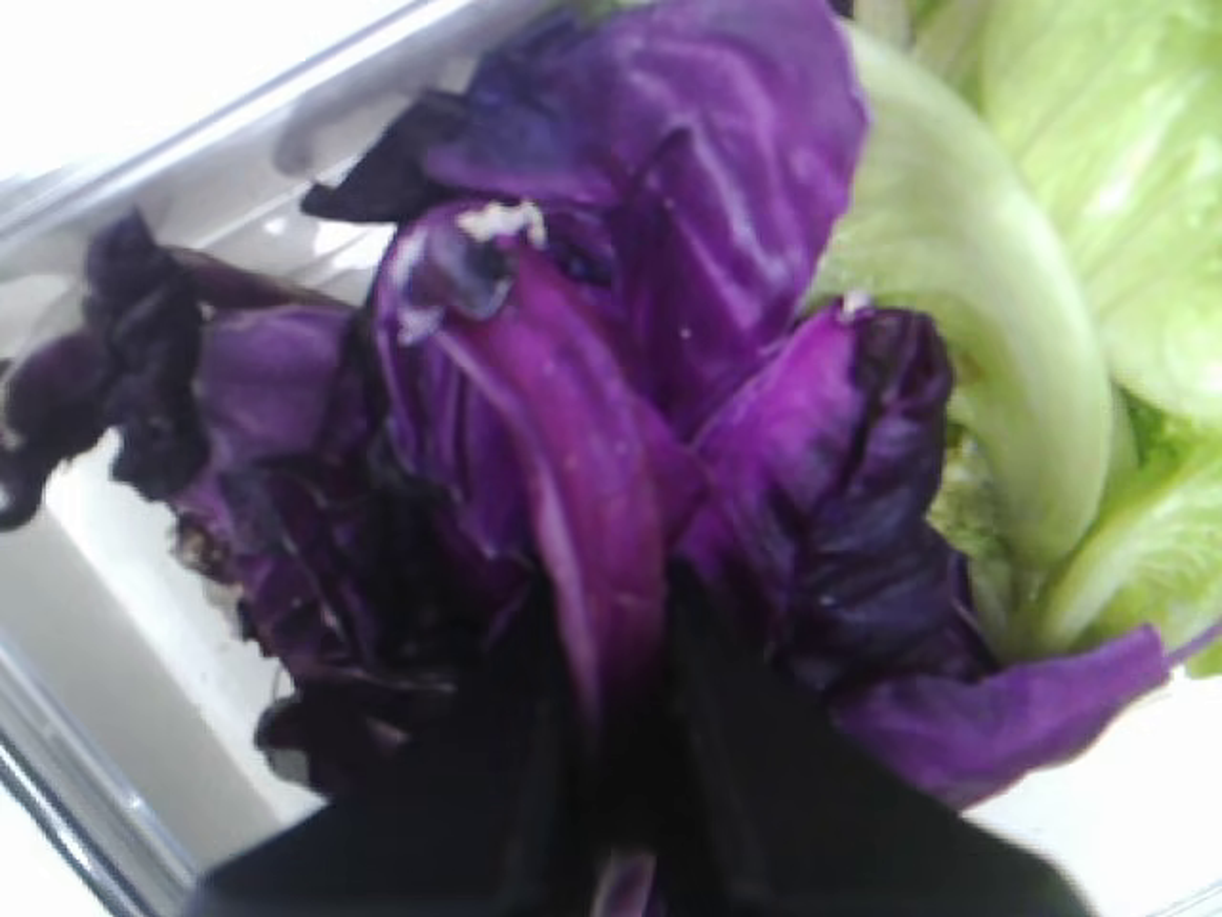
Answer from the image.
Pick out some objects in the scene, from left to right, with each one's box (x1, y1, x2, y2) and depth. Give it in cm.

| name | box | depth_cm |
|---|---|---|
| clear plastic container | [0, 0, 1222, 917] | 14.4 |
| green lettuce leaf | [811, 25, 1119, 567] | 10.4 |
| green lettuce leaf | [909, 0, 995, 103] | 10.8 |
| green lettuce leaf | [928, 426, 1018, 644] | 12.7 |
| green lettuce leaf | [976, 0, 1222, 426] | 9.6 |
| green lettuce leaf | [1014, 441, 1222, 655] | 11.6 |

